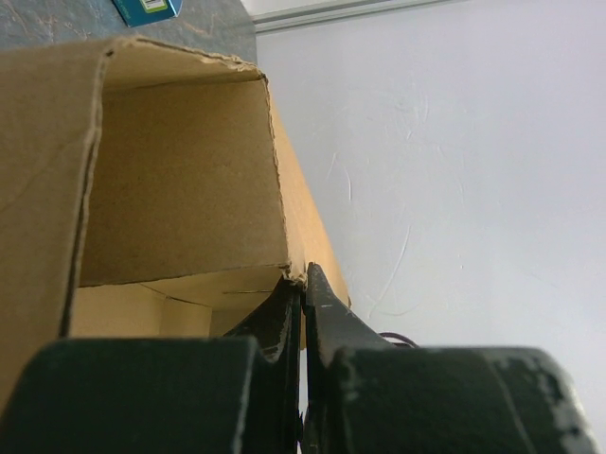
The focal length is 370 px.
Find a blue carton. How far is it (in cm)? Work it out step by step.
Location: (137, 13)
Edge pixels: (120, 13), (178, 13)
Span in the image = 178 - 120 = 58 px
Actual span ≈ 5.1 cm
Depth = focal length * actual span / span in the image = 370 * 5.1 / 58 = 32.5 cm
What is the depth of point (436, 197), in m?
0.70
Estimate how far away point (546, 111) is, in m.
0.68
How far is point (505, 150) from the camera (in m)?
0.69
